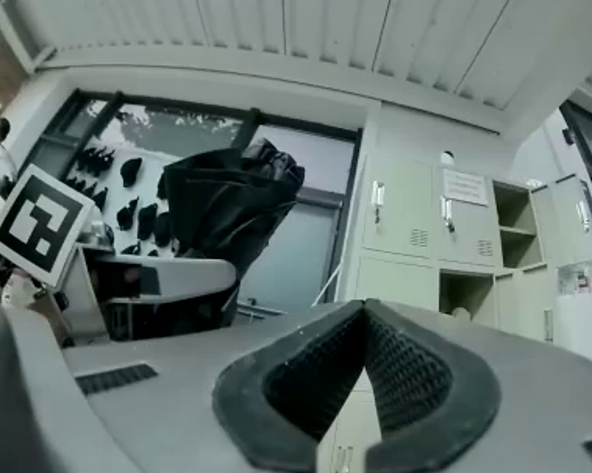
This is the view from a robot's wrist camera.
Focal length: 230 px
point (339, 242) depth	1.5 m.
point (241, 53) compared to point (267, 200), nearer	Point (267, 200).
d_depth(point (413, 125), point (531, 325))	1.0 m.
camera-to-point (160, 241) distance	1.6 m.
